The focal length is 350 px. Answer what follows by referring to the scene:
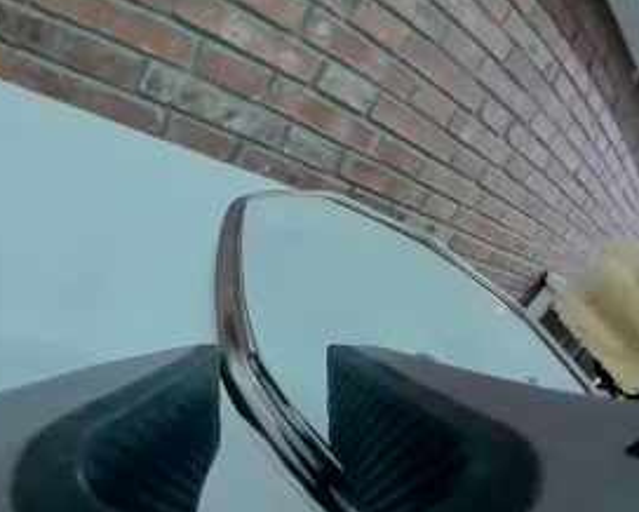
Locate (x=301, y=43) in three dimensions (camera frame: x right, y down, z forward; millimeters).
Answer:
(-20, -311, 460)

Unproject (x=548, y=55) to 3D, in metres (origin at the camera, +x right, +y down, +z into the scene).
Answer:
(0.536, -0.422, 0.660)

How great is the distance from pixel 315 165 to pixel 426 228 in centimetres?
34.8

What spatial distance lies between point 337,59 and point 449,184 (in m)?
0.40

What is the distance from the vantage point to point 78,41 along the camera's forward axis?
339 mm

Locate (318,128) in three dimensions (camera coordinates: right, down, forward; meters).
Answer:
(0.001, -0.210, 0.559)

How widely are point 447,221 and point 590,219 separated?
32.01 inches

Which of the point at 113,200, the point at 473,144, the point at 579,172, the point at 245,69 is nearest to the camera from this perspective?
the point at 113,200

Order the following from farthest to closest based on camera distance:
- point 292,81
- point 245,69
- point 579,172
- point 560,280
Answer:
point 560,280 → point 579,172 → point 292,81 → point 245,69

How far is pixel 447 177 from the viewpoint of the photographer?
2.457 ft

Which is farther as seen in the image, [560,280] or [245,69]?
[560,280]

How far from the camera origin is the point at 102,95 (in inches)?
15.57

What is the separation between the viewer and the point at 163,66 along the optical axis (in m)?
0.41

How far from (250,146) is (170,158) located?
0.657ft

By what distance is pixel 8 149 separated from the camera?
7.80 inches

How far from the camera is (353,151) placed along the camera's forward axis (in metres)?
0.61

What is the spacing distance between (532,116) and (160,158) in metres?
0.82

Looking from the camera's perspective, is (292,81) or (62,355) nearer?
(62,355)

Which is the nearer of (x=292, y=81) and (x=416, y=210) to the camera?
(x=292, y=81)

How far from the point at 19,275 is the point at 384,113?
1.913 ft

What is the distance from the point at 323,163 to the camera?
60.5 centimetres

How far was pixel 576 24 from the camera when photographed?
2.102ft

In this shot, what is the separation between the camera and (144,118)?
0.44 metres
